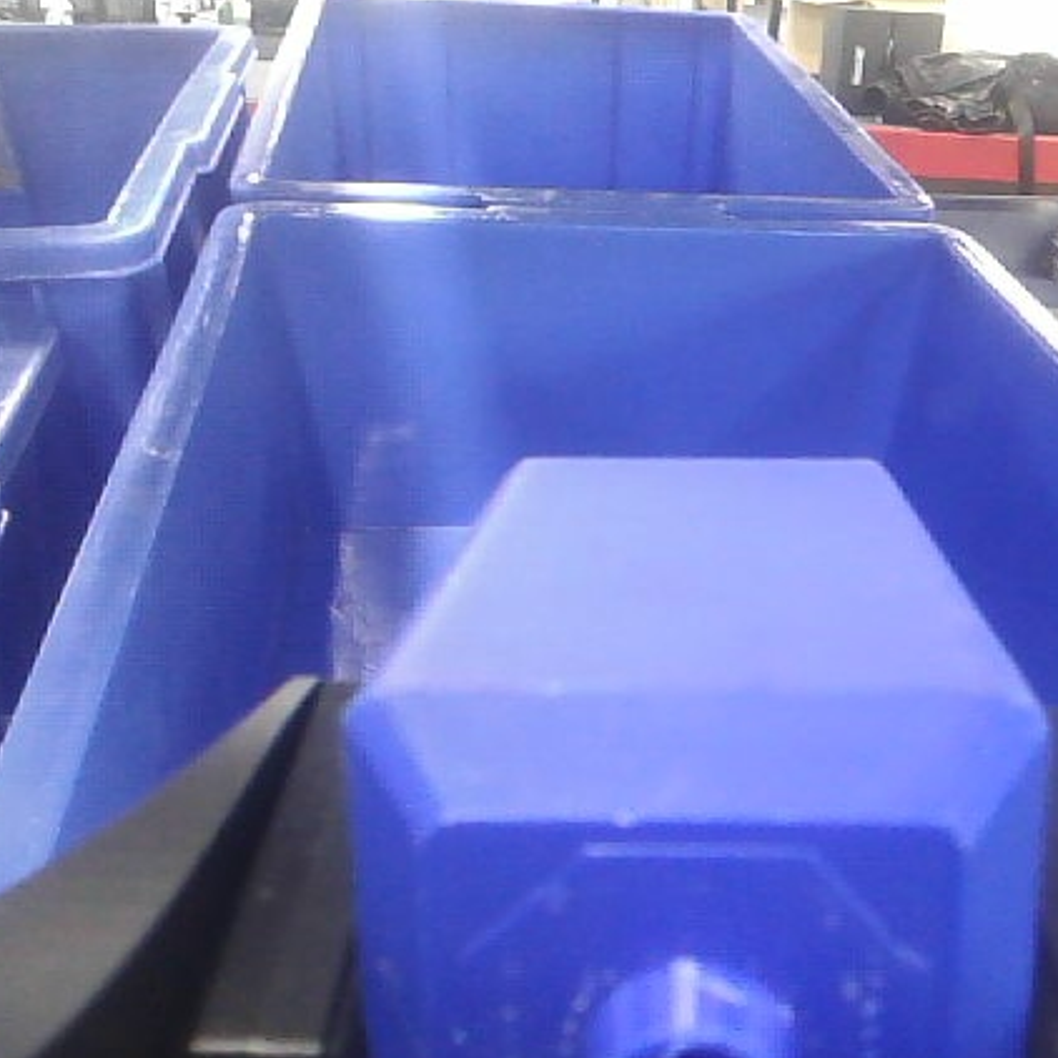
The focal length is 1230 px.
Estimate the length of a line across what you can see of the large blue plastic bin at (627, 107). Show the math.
True size: about 35.0 cm
Opposite edges: (264, 95), (845, 115)
Size in pixels = sqrt((845 - 264)^2 + (115 - 95)^2) = 581 px
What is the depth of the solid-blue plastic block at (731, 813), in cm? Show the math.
True size: about 4.1 cm
Opposite edges: (357, 813), (1041, 813)
Size in pixels = 1041 - 357 = 684 px
Depth = focal length * true size / size in pixels = 1230 * 4.1 / 684 = 7.4 cm
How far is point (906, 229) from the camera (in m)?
0.610
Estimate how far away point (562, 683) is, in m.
0.077
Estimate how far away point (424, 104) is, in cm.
97.7
